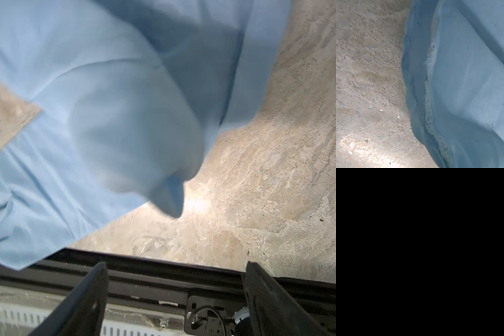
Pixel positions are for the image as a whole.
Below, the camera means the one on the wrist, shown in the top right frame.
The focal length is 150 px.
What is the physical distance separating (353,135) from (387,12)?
11.1 cm

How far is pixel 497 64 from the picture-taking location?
0.180 m

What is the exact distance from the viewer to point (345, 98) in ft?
0.501

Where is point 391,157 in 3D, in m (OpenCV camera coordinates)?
(-0.031, 0.079, 0.176)

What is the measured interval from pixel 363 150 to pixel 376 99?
53 millimetres

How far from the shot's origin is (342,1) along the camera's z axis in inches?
5.46

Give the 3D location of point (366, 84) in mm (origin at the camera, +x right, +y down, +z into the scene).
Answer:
(-47, 1, 155)

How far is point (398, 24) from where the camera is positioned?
0.151m

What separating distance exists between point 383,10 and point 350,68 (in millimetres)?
54

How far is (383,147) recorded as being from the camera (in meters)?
0.171

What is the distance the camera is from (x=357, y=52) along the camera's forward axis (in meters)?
0.148

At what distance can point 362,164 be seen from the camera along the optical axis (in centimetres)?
17.0

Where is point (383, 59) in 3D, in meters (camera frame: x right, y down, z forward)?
(-0.031, -0.020, 0.153)

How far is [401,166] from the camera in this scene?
0.182m

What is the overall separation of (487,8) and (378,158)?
0.625ft

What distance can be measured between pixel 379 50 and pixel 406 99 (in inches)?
1.95

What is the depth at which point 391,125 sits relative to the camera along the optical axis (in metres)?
0.169

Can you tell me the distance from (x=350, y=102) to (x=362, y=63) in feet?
0.116
